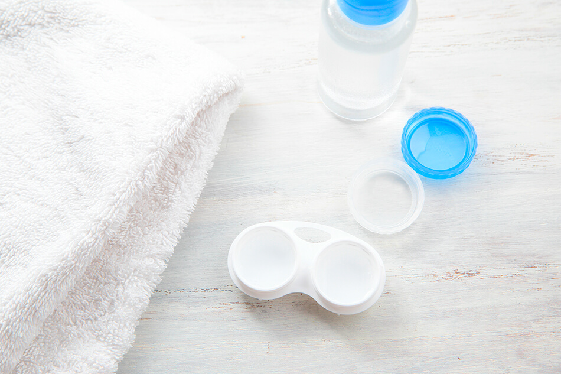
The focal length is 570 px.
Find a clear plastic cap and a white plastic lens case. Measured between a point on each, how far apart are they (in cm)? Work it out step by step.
Clear plastic cap: pixel (385, 195), depth ≈ 23.0 cm
White plastic lens case: pixel (307, 266), depth ≈ 21.3 cm
Difference in the image plane ≈ 4.2 cm
Depth difference = 23.0 - 21.3 = 1.7 cm
Straight-line distance = √(difference in the image plane² + depth difference²) = √(4.2² + 1.7²) = 4.5 cm
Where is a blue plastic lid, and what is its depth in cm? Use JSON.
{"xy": [439, 143], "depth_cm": 23.1}
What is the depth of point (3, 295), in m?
0.20
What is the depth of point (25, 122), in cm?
21.1
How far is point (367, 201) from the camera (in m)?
0.23
